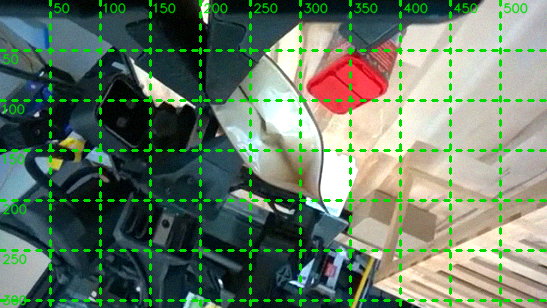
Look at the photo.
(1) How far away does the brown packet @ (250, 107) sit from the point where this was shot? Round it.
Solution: About 5 in.
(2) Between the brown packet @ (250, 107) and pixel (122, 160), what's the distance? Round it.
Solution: About 8 in.
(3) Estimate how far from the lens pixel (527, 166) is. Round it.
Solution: About 16 in.
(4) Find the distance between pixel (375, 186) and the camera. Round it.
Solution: About 23 in.
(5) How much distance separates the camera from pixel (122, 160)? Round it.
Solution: About 11 in.
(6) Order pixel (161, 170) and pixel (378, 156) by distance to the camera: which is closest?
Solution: Pixel (161, 170).
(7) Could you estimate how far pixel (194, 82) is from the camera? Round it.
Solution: About 3 in.
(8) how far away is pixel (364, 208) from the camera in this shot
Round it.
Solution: About 23 in.
